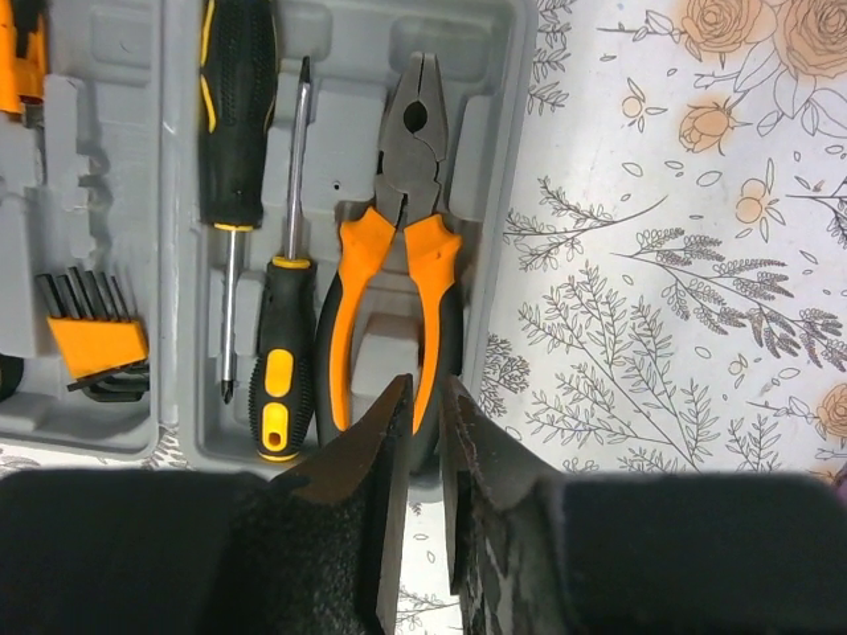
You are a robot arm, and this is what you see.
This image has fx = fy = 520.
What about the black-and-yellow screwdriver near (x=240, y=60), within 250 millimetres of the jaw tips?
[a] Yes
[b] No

[a]

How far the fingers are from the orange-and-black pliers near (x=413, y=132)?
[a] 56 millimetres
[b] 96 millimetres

[b]

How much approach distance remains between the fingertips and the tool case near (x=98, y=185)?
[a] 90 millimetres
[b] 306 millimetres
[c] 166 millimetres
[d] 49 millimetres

[a]

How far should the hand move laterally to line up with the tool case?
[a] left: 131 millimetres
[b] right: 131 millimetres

[a]

